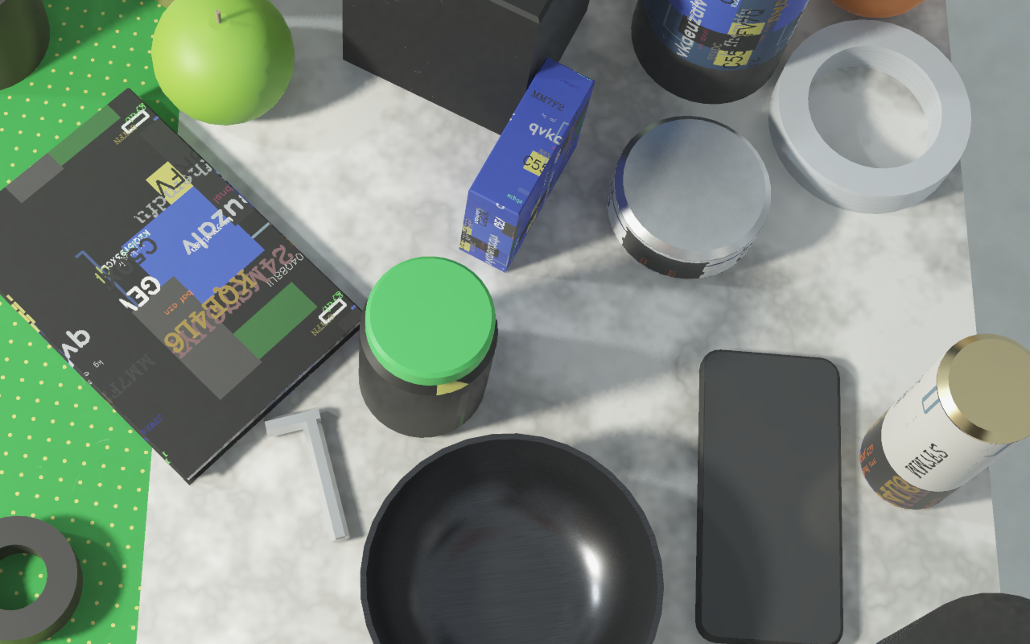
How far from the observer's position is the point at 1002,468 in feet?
5.20

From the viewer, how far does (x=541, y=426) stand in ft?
2.94

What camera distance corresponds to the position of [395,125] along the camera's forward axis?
3.109 feet

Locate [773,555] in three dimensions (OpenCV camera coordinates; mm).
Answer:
(132, 119, 875)

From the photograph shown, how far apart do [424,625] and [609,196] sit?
0.25m

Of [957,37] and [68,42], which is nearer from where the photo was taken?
[68,42]

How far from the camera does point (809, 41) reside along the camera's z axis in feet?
3.16

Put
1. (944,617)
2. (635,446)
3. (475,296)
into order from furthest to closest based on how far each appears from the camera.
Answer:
(635,446) > (475,296) > (944,617)

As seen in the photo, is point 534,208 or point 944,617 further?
point 534,208

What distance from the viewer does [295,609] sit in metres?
0.85

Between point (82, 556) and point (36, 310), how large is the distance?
129 mm

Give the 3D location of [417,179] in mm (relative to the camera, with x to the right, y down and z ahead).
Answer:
(-53, -78, 938)

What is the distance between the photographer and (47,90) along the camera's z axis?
0.94m

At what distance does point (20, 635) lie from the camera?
2.679 ft

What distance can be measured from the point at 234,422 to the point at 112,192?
0.468 feet

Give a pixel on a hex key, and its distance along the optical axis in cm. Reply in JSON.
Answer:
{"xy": [318, 464], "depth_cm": 86.9}

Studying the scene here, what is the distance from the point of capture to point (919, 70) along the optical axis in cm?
96.6

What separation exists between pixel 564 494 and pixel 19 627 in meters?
0.27
